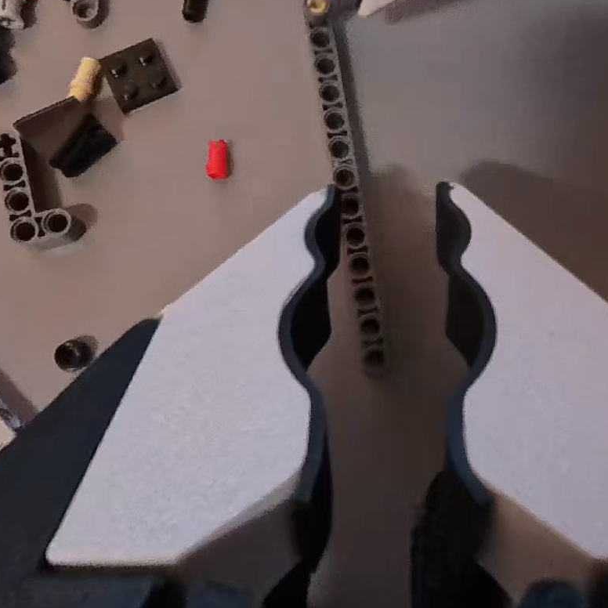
Q: Camera-to-spot at pixel [366, 526] range (cm)? Round it. Leave out the unit.
A: 16
Q: i need the depth for the spot at pixel [518, 428]
Measure in cm. Round it. Leave out the unit.
A: 7
Q: ok so the spot at pixel [160, 576] and the spot at pixel [287, 294], which one is further away from the camera in this shot
A: spot at pixel [287, 294]
Q: What is the true 3D distance from the spot at pixel [518, 428] to the spot at pixel [163, 399] (cm)? Round it. Leave out the unit.
A: 4
Q: I need to know which is nearer the camera, the spot at pixel [573, 479] or the spot at pixel [262, 317].
A: spot at pixel [573, 479]
Q: Distance from camera to the spot at pixel [163, 399]: does it exceed 4cm?
A: Yes.
Q: Distance from the spot at pixel [366, 526] to the spot at pixel [160, 576] (cm)? Round it. Leave out the unit.
A: 10
Q: Any idea how far the spot at pixel [287, 294] is from the spot at pixel [573, 479] (cm)? Round it. Leave out the unit.
A: 5
